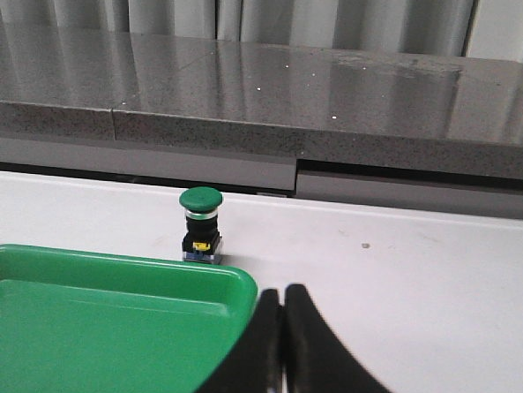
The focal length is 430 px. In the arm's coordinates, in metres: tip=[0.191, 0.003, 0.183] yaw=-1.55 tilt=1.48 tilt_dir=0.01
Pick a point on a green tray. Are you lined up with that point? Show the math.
Green tray: at (110, 338)
Spot straight below the gripper: below the image
Error right in the image ≈ -0.124 m
Error up in the image ≈ 0.164 m
Image right, in the arm's axes = (cos(yaw), sin(yaw)) = (cos(-1.55), sin(-1.55)) = (0.021, -1.000)
Image up, in the arm's axes = (-sin(yaw), cos(yaw)) = (1.000, 0.021)
Move = error right × image right + error up × image up = -0.124 × (0.021, -1.000) + 0.164 × (1.000, 0.021) = (0.161, 0.127) m
Goal = tip + move = (0.191, 0.003) + (0.161, 0.127) = (0.352, 0.130) m
Distance to move = √(0.161² + 0.127²) = 0.205 m
Lined up (within 0.02 m)? 0.205 ≥ 0.02, so no
